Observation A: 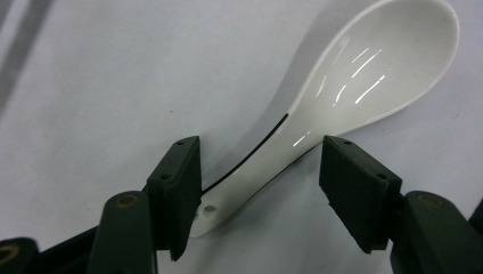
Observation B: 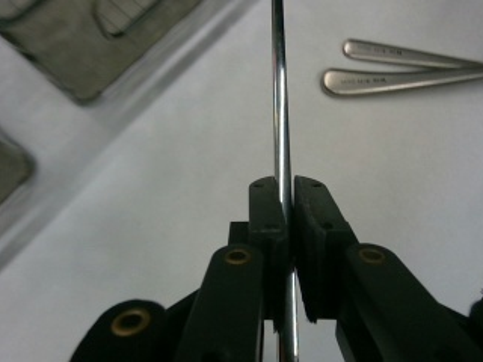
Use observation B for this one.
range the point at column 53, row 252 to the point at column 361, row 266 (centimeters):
17.2
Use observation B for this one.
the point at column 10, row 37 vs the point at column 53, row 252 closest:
point at column 10, row 37
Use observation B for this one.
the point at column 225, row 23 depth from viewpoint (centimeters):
21.0
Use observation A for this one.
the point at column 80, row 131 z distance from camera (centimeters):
10.7
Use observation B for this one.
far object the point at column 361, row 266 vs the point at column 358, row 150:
point at column 358, row 150
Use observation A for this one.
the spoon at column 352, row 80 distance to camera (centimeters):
9.5
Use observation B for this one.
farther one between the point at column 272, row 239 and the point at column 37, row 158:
point at column 37, row 158
